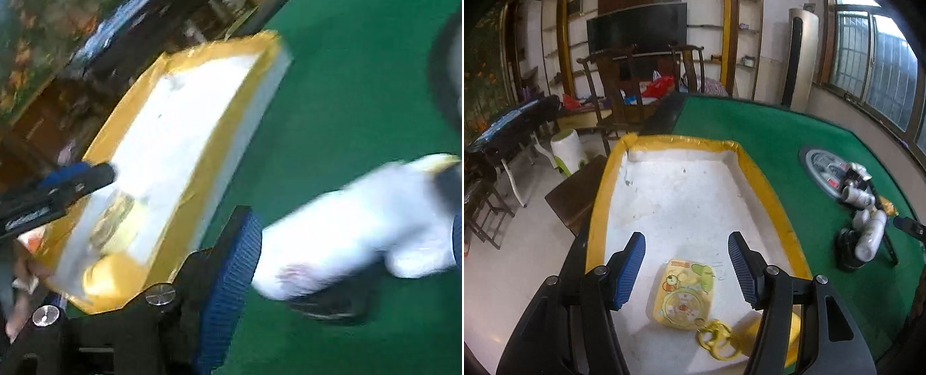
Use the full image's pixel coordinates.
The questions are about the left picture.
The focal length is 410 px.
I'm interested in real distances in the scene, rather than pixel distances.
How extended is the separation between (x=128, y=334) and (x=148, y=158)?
0.367m

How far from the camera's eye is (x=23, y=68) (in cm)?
267.2

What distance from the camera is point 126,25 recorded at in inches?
65.15

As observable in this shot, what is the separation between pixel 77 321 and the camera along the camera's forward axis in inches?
3.46

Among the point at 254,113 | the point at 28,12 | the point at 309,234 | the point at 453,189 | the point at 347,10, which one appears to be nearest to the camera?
the point at 453,189

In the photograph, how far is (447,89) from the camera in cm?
23.9

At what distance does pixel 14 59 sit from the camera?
2.626m

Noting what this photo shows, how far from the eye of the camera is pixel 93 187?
0.320 metres

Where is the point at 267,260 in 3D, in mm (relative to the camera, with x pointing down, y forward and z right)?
(33, 183, 15)

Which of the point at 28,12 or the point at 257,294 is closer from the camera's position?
the point at 257,294

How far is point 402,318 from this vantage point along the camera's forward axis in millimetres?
175

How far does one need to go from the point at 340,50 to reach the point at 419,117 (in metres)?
0.147

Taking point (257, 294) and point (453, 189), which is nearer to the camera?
point (453, 189)

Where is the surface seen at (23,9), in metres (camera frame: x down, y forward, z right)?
(-1.177, 2.592, -1.641)

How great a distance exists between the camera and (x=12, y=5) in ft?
8.322

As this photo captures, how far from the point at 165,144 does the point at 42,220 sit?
0.611 feet

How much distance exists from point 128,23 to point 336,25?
58.25 inches

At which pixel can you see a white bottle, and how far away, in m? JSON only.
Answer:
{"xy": [350, 241], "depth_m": 0.160}
